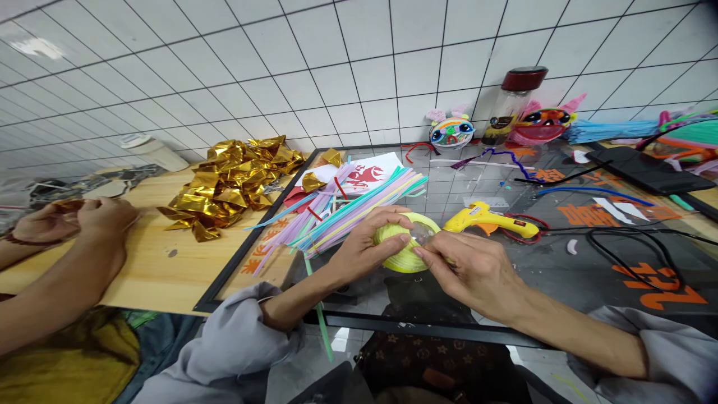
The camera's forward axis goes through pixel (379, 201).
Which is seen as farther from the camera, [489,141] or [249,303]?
[489,141]

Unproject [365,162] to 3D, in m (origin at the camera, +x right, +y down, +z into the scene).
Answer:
(-0.040, -0.151, 0.509)

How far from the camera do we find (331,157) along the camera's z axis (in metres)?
0.500

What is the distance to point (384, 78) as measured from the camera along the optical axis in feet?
1.358

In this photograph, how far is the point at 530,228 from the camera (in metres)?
0.266

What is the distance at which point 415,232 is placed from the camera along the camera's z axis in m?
0.214

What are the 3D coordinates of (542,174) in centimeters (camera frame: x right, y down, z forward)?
(36.0, -8.0, 38.6)

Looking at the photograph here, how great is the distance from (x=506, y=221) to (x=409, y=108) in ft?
1.423

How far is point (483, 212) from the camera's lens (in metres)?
0.302

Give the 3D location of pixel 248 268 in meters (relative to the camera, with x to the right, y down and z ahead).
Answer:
(-0.233, 0.158, 0.313)

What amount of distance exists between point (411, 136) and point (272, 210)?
47.7 centimetres

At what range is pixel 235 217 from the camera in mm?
396

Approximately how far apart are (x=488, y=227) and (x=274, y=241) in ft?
1.241

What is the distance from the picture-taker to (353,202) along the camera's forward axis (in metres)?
0.342

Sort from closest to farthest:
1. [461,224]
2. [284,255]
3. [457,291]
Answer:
[457,291] → [461,224] → [284,255]

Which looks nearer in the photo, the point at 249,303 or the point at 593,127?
the point at 249,303

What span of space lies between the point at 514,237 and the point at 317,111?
60.6cm

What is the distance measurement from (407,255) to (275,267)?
256 millimetres

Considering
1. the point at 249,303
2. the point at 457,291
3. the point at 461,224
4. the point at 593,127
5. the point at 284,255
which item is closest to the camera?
the point at 457,291

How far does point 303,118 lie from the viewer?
0.517m

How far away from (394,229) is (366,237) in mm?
36

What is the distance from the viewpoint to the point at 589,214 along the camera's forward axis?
0.301 m
